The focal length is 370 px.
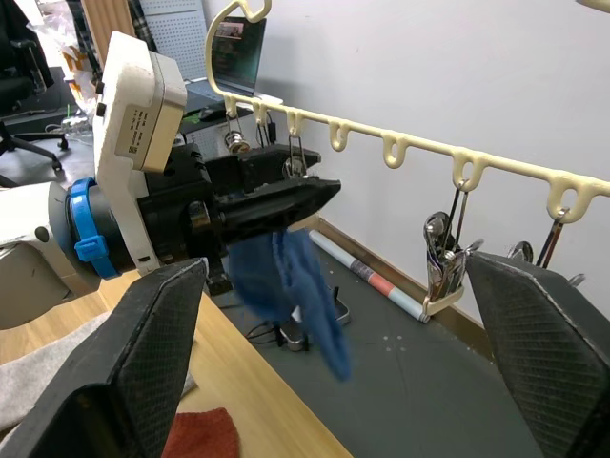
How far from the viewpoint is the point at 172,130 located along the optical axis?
152 mm

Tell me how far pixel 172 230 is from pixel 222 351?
236mm

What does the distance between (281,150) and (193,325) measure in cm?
16.5

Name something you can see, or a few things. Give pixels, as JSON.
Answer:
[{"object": "blue sock", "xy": [291, 287]}]

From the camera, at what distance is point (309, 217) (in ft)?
0.711

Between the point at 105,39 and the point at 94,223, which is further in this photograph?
the point at 105,39

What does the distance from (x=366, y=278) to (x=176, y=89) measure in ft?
3.966

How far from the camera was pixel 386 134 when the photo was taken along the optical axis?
179 millimetres

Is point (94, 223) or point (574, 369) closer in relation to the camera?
point (574, 369)

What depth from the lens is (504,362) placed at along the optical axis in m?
0.086

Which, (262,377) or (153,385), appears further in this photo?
(262,377)

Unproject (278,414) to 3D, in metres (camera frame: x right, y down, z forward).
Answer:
(-0.024, 0.165, 0.321)

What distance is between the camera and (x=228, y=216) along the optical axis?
196 millimetres

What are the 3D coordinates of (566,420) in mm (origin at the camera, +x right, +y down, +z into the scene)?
(47, 35, 66)

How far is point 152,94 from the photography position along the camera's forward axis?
5.43 inches

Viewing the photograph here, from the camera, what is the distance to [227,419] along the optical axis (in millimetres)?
313

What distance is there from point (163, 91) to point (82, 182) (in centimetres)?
8.3

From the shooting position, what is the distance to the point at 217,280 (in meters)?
0.191
